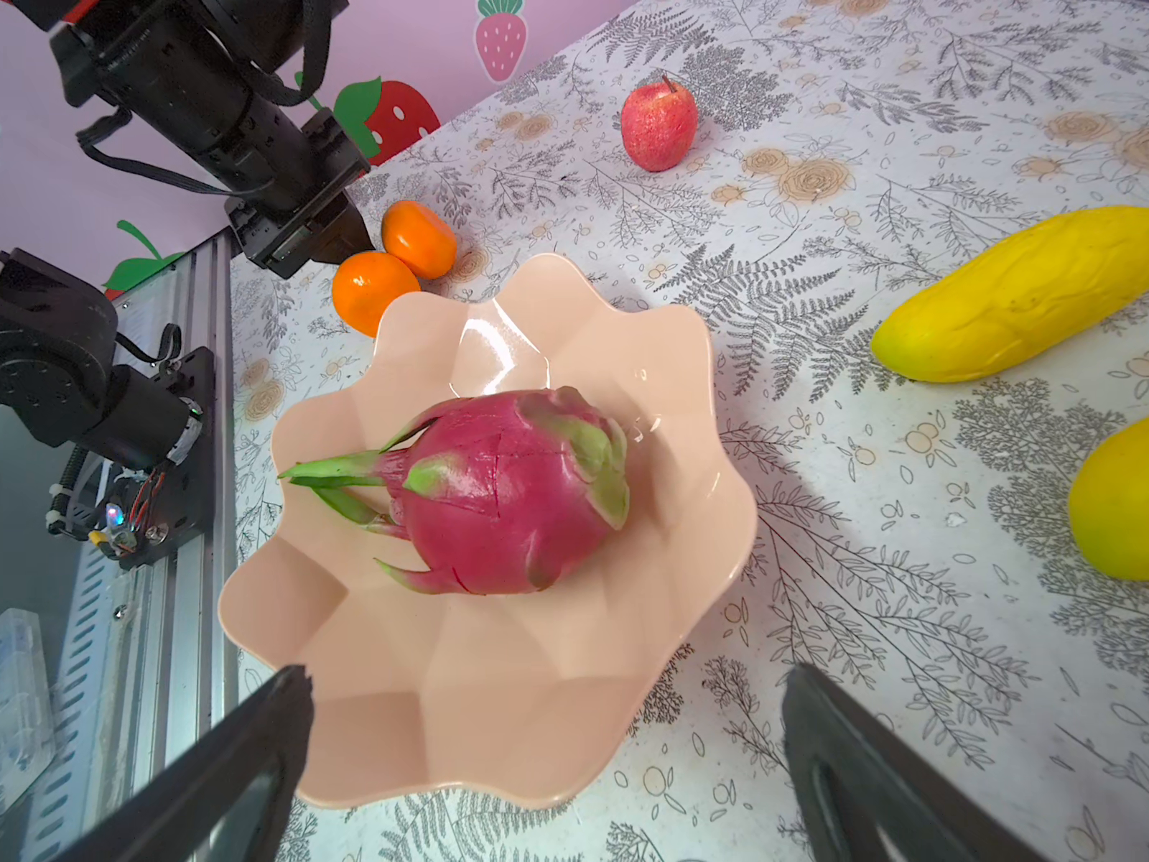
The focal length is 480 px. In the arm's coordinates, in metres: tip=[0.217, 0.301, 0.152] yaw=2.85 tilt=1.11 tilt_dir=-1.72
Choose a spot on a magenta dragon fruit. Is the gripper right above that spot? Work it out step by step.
Magenta dragon fruit: pixel (508, 492)
Where the gripper would land: (610, 730)
Error right in the picture ≈ -0.029 m
Error up in the picture ≈ 0.072 m
Picture right, in the arm's axes = (cos(yaw), sin(yaw)) = (cos(2.85), sin(2.85)) = (-0.958, 0.287)
Picture up, in the arm's axes = (-sin(yaw), cos(yaw)) = (-0.287, -0.958)
Move = error right × picture right + error up × picture up = -0.029 × (-0.958, 0.287) + 0.072 × (-0.287, -0.958) = (0.007, -0.077) m
Goal = tip + move = (0.217, 0.301) + (0.007, -0.077) = (0.224, 0.224) m
Length of the move = √(0.007² + (-0.077)²) = 0.077 m
Lined up (within 0.02 m)? 0.077 ≥ 0.02, so no
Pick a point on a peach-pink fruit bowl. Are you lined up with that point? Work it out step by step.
Peach-pink fruit bowl: pixel (485, 692)
Where the gripper would land: (610, 730)
Error right in the picture ≈ -0.060 m
Error up in the picture ≈ 0.018 m
Picture right, in the arm's axes = (cos(yaw), sin(yaw)) = (cos(2.85), sin(2.85)) = (-0.958, 0.287)
Picture up, in the arm's axes = (-sin(yaw), cos(yaw)) = (-0.287, -0.958)
Move = error right × picture right + error up × picture up = -0.060 × (-0.958, 0.287) + 0.018 × (-0.287, -0.958) = (0.052, -0.034) m
Goal = tip + move = (0.217, 0.301) + (0.052, -0.034) = (0.269, 0.267) m
Length of the move = √(0.052² + (-0.034)²) = 0.062 m
Lined up (within 0.02 m)? 0.062 ≥ 0.02, so no
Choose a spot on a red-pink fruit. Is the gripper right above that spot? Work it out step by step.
Red-pink fruit: pixel (657, 112)
Where the gripper would land: (610, 730)
Error right in the picture ≈ 0.067 m
Error up in the picture ≈ 0.359 m
Picture right, in the arm's axes = (cos(yaw), sin(yaw)) = (cos(2.85), sin(2.85)) = (-0.958, 0.287)
Picture up, in the arm's axes = (-sin(yaw), cos(yaw)) = (-0.287, -0.958)
Move = error right × picture right + error up × picture up = 0.067 × (-0.958, 0.287) + 0.359 × (-0.287, -0.958) = (-0.167, -0.325) m
Goal = tip + move = (0.217, 0.301) + (-0.167, -0.325) = (0.050, -0.024) m
Length of the move = √((-0.167)² + (-0.325)²) = 0.365 m
Lined up (within 0.02 m)? 0.365 ≥ 0.02, so no
